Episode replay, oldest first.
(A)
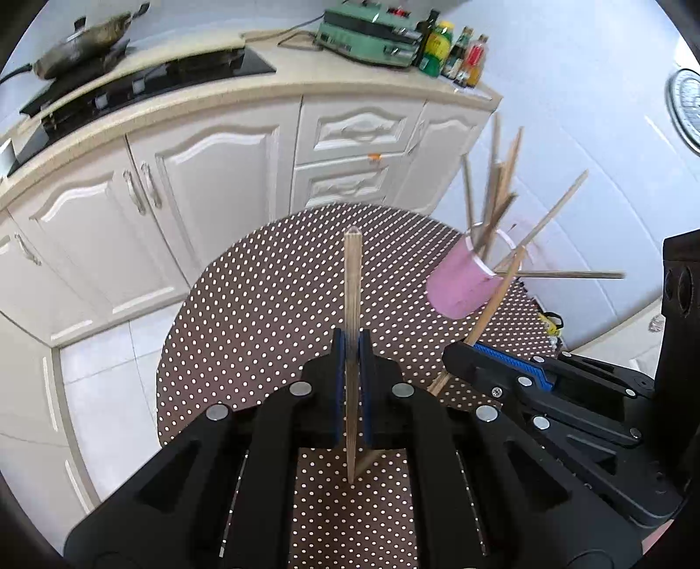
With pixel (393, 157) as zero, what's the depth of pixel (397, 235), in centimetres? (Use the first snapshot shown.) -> approx. -46.0 centimeters
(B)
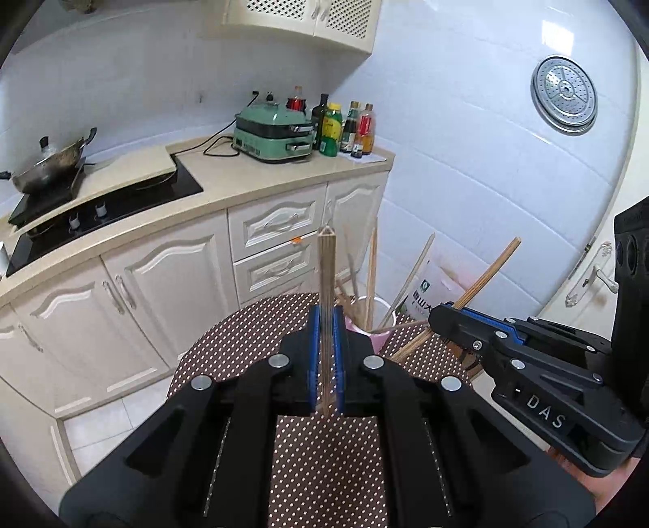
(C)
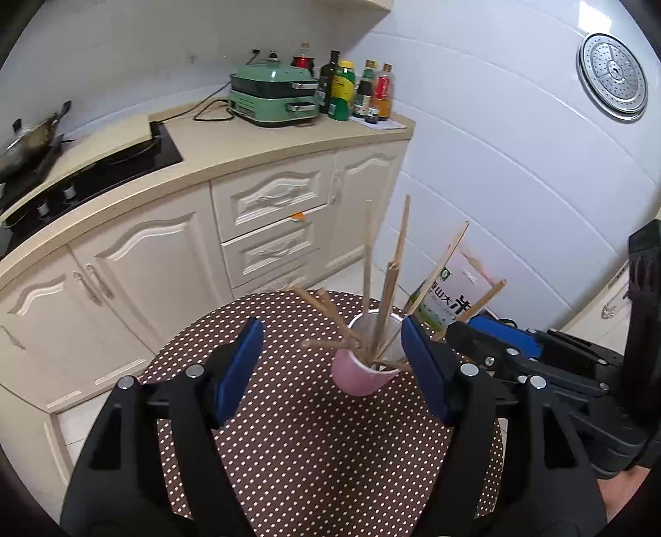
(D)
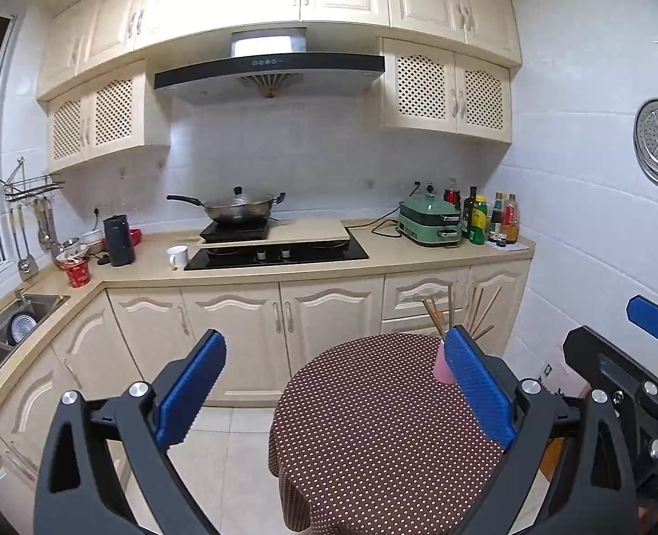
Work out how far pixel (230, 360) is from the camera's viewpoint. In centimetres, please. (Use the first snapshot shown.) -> approx. 25.1 centimeters
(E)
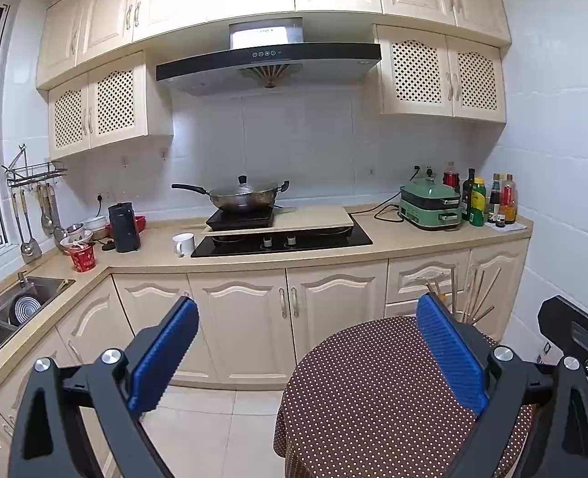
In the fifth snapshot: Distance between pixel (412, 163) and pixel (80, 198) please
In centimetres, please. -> approx. 211.2 centimeters
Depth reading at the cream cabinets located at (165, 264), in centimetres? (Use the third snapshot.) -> approx. 58.8 centimeters
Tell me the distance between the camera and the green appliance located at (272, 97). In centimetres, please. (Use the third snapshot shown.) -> approx. 63.4 centimeters
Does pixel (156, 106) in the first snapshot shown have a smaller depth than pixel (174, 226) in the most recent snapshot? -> yep
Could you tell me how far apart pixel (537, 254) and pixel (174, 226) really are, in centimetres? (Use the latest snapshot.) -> approx. 195.8 centimeters
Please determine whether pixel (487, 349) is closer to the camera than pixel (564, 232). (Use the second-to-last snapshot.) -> nope
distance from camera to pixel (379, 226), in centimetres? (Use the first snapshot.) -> approx. 39.9 centimeters
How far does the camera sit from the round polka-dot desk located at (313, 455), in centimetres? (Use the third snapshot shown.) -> approx. 24.6 centimeters
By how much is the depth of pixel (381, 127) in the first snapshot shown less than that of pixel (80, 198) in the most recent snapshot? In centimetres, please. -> 74.5 centimeters
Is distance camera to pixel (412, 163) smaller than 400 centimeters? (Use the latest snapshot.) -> yep
